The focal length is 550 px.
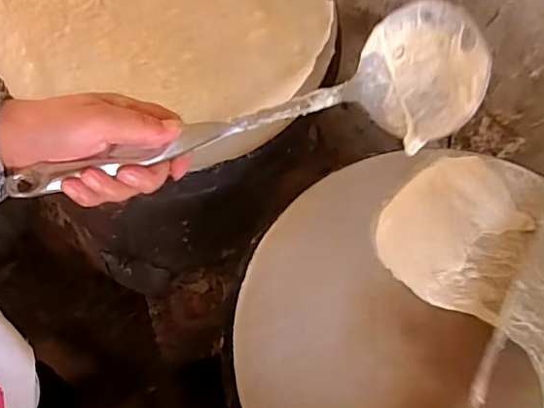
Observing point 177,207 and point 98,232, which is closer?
point 177,207

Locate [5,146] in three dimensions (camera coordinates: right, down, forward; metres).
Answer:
(-0.172, -0.037, 0.343)

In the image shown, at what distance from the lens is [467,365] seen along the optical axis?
47.1 centimetres

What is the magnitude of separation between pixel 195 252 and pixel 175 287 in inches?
3.41

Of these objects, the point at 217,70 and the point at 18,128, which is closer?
the point at 18,128

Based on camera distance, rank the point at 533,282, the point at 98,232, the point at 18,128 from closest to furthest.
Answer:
1. the point at 18,128
2. the point at 533,282
3. the point at 98,232

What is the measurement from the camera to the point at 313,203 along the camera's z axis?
549 mm

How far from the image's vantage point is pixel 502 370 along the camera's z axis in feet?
1.624

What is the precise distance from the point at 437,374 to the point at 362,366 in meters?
0.062

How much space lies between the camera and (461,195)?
552 mm

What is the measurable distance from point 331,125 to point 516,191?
726 mm

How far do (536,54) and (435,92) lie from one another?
37.7 centimetres

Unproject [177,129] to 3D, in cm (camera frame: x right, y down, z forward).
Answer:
(-6.5, -4.9, 37.6)

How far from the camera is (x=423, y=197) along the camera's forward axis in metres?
0.552

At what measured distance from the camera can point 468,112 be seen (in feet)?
1.383

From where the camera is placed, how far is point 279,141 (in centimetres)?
58.9

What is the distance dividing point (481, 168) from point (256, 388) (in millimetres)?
305

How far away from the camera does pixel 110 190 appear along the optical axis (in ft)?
1.201

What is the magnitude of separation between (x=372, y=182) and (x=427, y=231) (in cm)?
7.1

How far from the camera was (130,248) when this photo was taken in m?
0.764

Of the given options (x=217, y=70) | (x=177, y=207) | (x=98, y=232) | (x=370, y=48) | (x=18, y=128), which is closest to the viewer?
(x=18, y=128)

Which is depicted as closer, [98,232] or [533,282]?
[533,282]

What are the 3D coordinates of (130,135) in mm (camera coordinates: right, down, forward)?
(-94, -44, 361)
